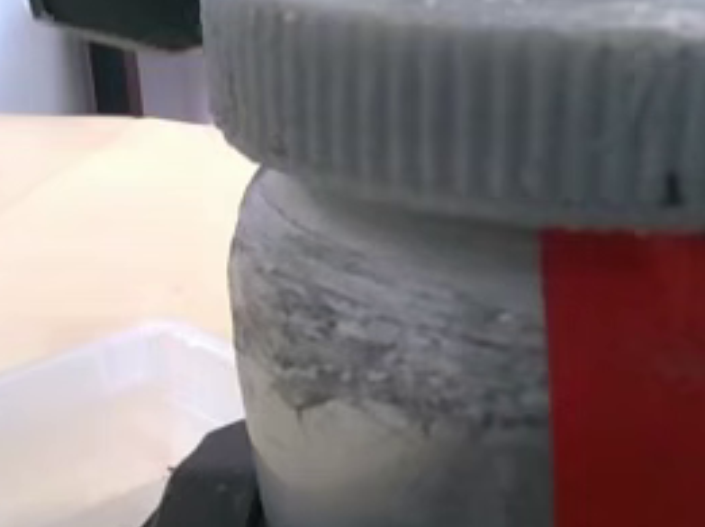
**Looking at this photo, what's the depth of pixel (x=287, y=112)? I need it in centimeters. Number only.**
6.0

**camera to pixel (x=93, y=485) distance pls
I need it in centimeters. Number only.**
31.0

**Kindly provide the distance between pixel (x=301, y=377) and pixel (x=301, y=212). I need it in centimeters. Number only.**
1.0

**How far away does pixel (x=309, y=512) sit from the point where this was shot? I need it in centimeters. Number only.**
6.5

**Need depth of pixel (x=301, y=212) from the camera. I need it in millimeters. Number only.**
63

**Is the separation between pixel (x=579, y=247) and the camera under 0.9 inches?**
no

